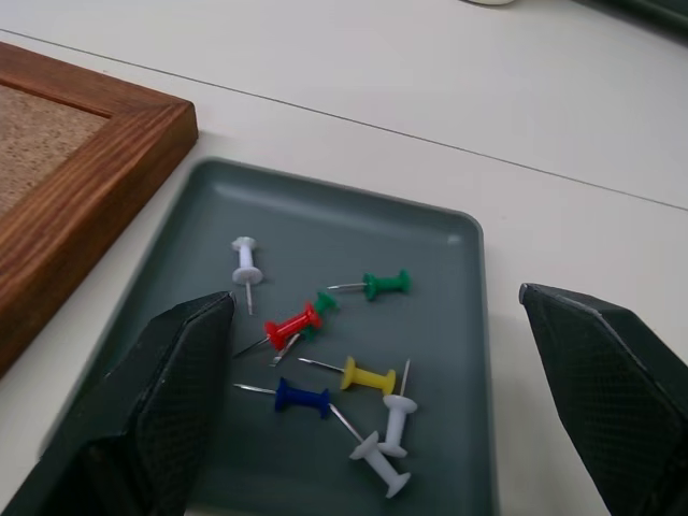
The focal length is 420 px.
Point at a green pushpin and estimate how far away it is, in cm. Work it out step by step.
Location: (371, 285)
Opposite edges: (333, 290), (409, 283)
Span in pixels = √((409 - 333)² + (290 - 283)²) = 76 px
Real span ≈ 2.6 cm
Distance = focal length × real span / span in pixels = 420 × 2.6 / 76 = 14.4 cm
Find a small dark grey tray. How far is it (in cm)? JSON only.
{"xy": [263, 445], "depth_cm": 10.3}
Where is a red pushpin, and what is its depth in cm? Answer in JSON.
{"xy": [277, 333], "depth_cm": 12.0}
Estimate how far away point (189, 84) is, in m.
0.19
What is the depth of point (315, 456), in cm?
10.5
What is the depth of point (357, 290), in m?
0.14
